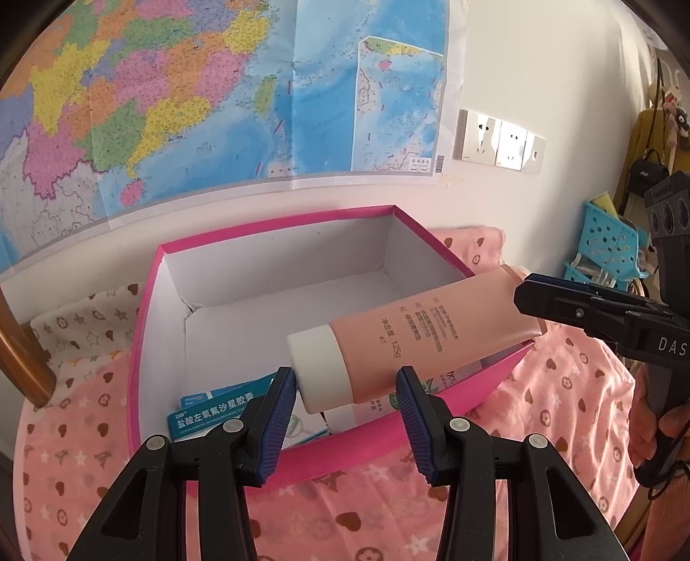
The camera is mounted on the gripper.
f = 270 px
<question>How much more distant from the viewpoint is the pink box seen at 138,346 than the white cap seen at 320,368? [metres]</question>
<answer>0.040 m</answer>
<question>whats closer to the camera pixel 287,418 or the peach tube seen at 417,333</question>
<answer>pixel 287,418</answer>
<question>What distance separates pixel 330,184 from the camera? [metres]</question>
<answer>0.334 m</answer>
<question>Which is further off, pixel 188,286 or pixel 471,401?</question>
<answer>pixel 188,286</answer>
<question>How much more distant from the viewpoint is pixel 517,133 than pixel 539,364? [metres]</question>
<answer>0.093 m</answer>
<question>What distance is pixel 505,283 from the camera at? [metres]</question>
<answer>0.156 m</answer>
